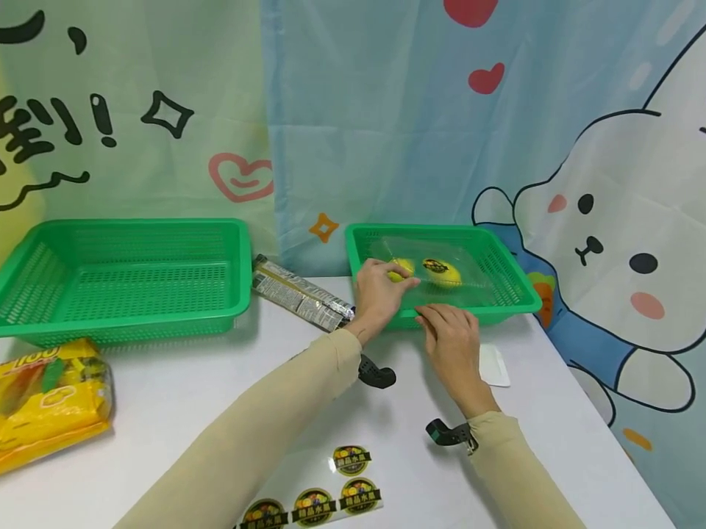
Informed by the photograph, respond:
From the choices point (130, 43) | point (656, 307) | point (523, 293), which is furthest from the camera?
point (523, 293)

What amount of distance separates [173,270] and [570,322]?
2.559 ft

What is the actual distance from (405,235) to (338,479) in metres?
0.507

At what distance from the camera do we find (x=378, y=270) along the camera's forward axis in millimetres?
553

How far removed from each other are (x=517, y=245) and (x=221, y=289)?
0.605 m

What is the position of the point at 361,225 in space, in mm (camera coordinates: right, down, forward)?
(18, -92, 759)

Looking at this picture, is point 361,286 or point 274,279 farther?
point 274,279

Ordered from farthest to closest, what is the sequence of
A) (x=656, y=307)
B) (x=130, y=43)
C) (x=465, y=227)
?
1. (x=465, y=227)
2. (x=656, y=307)
3. (x=130, y=43)

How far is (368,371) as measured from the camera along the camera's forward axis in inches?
18.37

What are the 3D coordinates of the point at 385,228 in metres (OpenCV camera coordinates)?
(0.069, -0.085, 0.761)

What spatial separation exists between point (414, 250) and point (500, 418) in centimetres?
42.1

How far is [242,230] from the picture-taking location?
69.5 centimetres

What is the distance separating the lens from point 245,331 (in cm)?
64.9

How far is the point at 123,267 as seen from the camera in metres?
0.704

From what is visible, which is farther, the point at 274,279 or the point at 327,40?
the point at 274,279

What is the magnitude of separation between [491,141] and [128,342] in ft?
2.374

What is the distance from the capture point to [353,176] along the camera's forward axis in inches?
25.96

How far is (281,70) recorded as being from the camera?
0.500m

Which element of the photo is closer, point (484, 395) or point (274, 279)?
point (484, 395)

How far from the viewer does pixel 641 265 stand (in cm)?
57.8

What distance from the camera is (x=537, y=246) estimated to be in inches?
27.99

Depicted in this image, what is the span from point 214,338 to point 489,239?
60.2 cm

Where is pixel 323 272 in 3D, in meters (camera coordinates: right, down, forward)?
(-0.070, 0.020, 0.866)
